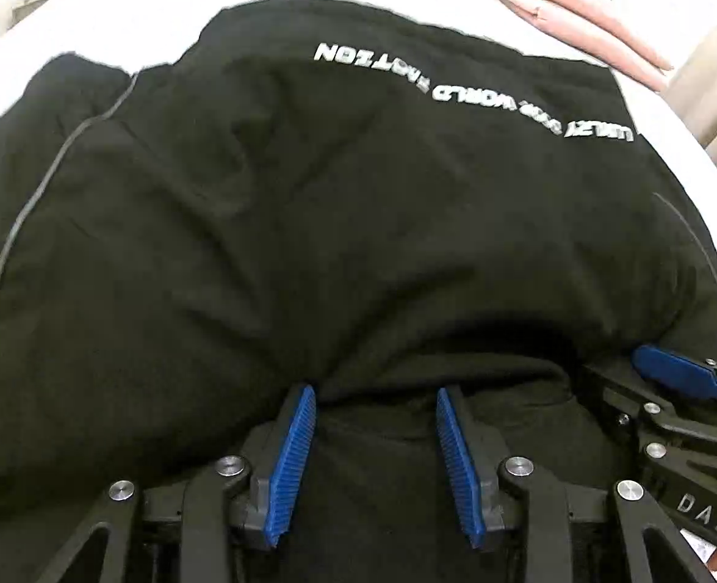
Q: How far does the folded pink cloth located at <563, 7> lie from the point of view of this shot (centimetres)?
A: 67.6 cm
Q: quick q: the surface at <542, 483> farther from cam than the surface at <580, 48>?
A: No
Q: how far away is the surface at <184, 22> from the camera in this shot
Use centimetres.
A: 32.0 cm
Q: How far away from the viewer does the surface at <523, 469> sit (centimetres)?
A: 6.5 cm
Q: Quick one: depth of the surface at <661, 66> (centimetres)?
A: 74.1 cm
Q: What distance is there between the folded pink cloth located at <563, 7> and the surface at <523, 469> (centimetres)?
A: 112.7 cm
